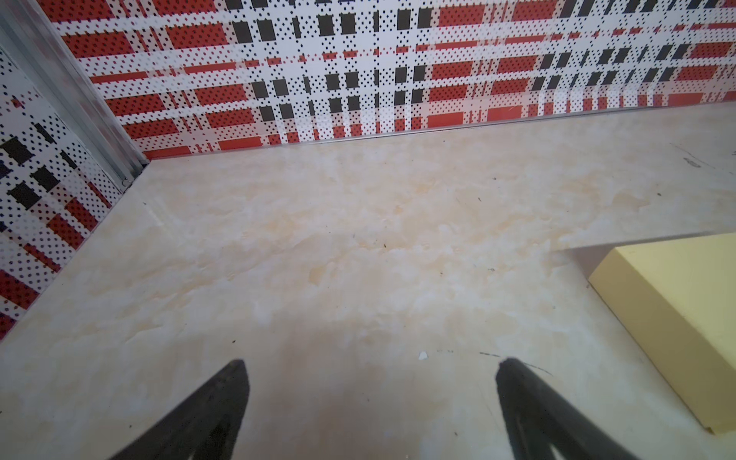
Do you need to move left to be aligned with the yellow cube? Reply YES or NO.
NO.
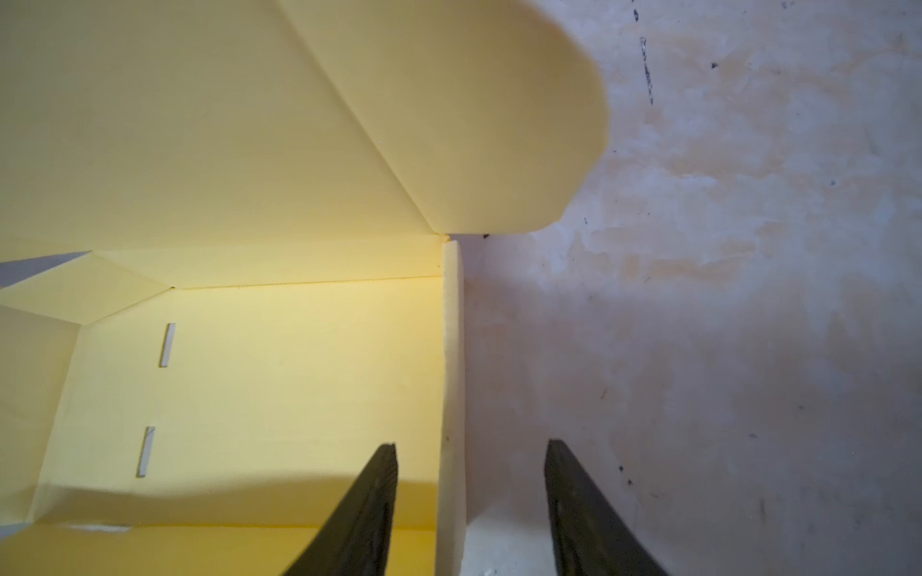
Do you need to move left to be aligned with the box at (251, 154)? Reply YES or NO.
YES.
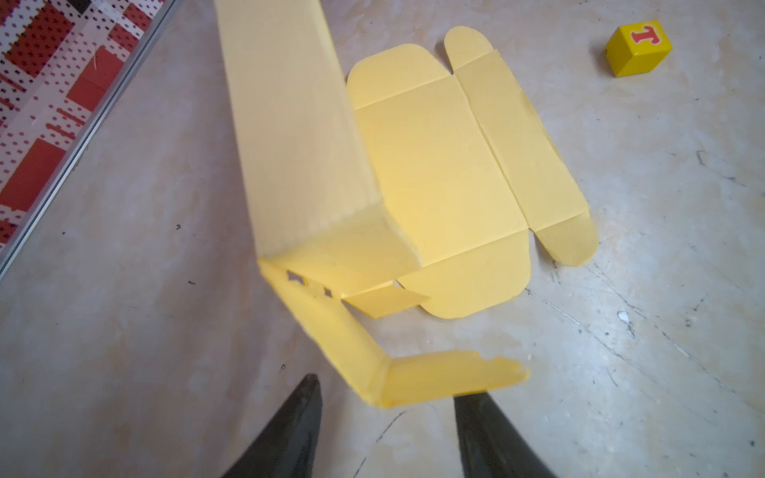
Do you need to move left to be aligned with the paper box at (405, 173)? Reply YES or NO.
NO.
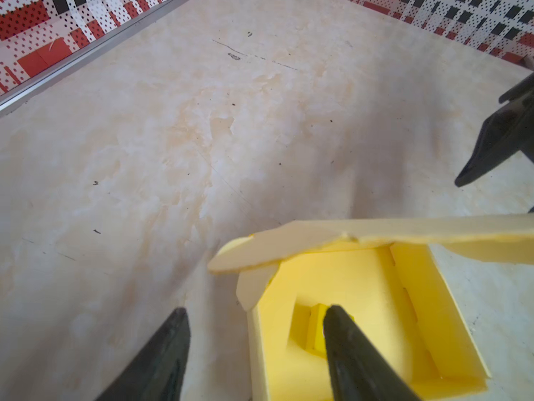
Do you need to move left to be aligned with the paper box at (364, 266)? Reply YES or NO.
NO.
